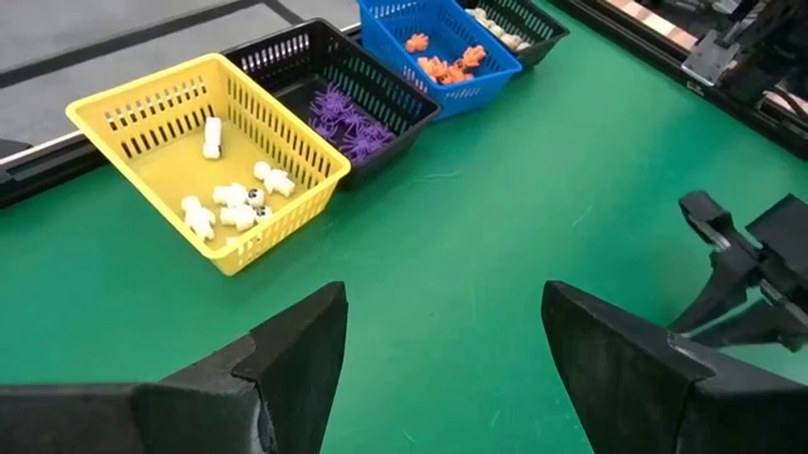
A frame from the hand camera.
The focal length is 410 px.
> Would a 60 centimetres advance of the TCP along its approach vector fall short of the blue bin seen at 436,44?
Nope.
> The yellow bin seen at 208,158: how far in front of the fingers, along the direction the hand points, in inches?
8.6 inches.
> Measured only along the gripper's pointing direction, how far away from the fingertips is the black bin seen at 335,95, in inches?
12.2 inches.
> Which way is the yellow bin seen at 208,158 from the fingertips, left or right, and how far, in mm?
164 millimetres left.
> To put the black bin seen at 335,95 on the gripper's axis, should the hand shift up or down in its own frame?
Up.
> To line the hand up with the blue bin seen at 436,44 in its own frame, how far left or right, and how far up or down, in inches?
0.9 inches right, 3.9 inches up.
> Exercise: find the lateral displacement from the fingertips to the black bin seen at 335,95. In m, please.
0.079 metres left.
